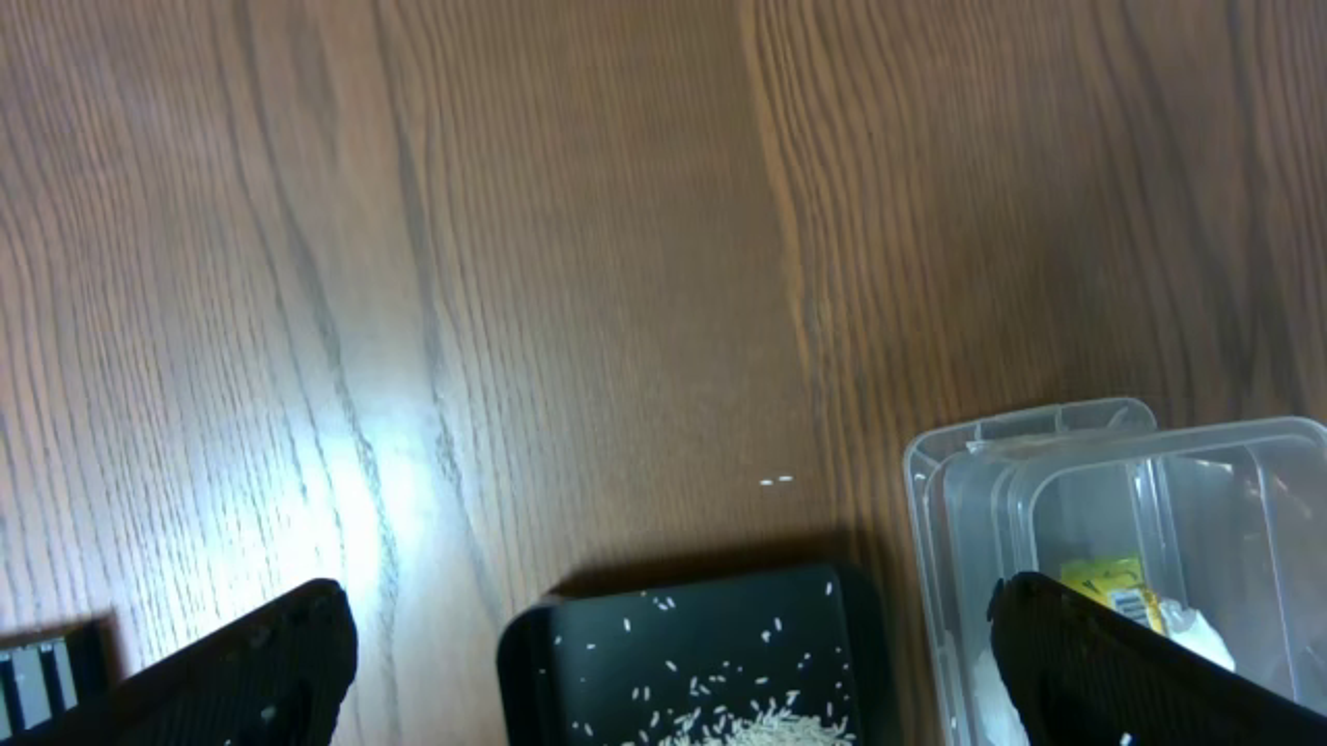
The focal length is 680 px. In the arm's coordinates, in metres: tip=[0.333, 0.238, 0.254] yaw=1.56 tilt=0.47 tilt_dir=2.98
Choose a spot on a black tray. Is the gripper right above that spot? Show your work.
Black tray: at (701, 622)
Where the gripper would land: (629, 443)
Error right in the image ~ 0.040 m
Error up in the image ~ -0.096 m
Image right, in the arm's axes = (cos(yaw), sin(yaw)) = (cos(1.56), sin(1.56)) = (0.011, 1.000)
Image up, in the arm's axes = (-sin(yaw), cos(yaw)) = (-1.000, 0.011)
Move = error right * image right + error up * image up = 0.040 * (0.011, 1.000) + (-0.096) * (-1.000, 0.011) = (0.096, 0.039) m
Goal = tip + move = (0.333, 0.238) + (0.096, 0.039) = (0.429, 0.277) m
Distance to move = sqrt(0.096**2 + 0.039**2) = 0.104 m
Lined up (within 0.02 m)? 0.104 >= 0.02, so no
